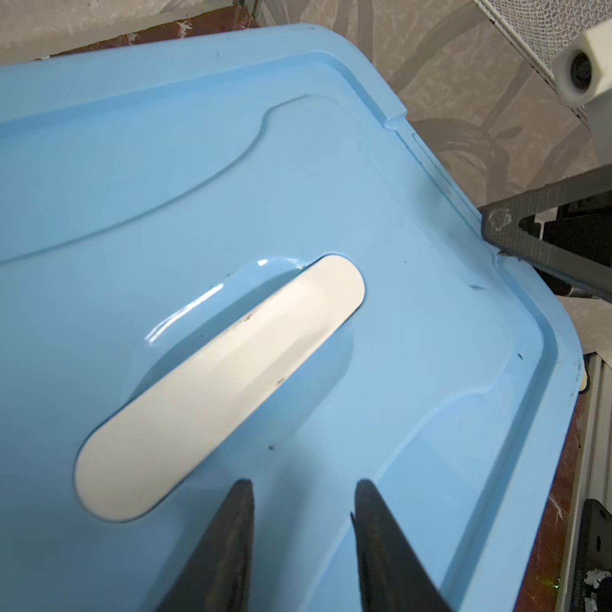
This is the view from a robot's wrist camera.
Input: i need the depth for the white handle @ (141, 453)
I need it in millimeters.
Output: 90 millimeters
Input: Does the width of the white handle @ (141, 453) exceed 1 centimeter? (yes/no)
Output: yes
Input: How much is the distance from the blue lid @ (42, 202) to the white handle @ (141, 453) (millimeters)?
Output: 76 millimeters
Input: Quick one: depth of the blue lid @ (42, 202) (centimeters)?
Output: 10 centimeters
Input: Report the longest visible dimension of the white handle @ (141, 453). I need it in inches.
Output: 4 inches
